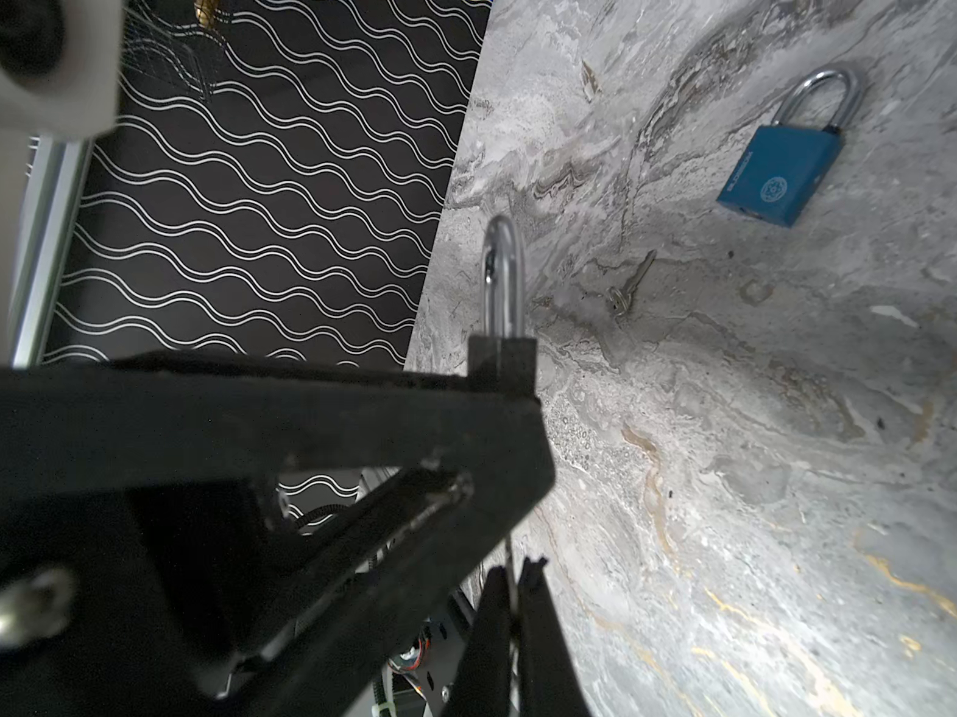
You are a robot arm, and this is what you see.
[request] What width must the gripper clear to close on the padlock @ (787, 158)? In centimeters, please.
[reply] Somewhere near 3.2 centimeters.
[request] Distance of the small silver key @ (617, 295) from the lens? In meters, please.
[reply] About 0.258 meters from the camera.
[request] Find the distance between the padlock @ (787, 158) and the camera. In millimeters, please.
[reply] 174 millimeters or so.
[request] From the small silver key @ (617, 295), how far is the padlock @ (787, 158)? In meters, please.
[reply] It's about 0.108 meters.
